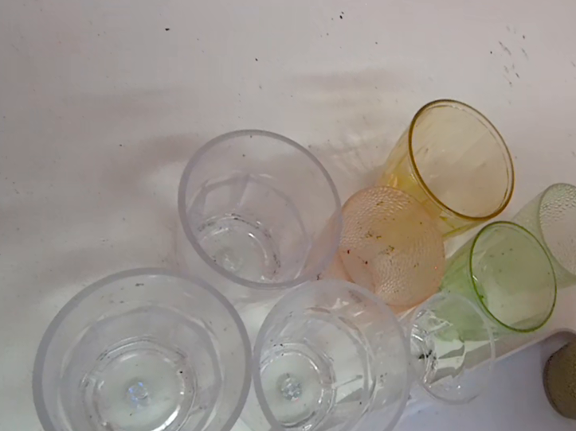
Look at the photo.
> What's the depth of the spot at pixel <511, 263> in this frame? I need it in centimeters.
33.9cm
> What's the depth of the spot at pixel <456, 74> in this frame? I need it in centimeters.
49.2cm
> What's the depth of the spot at pixel <45, 239> in this frame? I need it in centimeters.
34.3cm
> What's the depth of the spot at pixel <457, 63> in this frame? I need it in centimeters.
49.9cm
> What's the depth of the spot at pixel <506, 250> in this frame? I need it in centimeters.
33.9cm
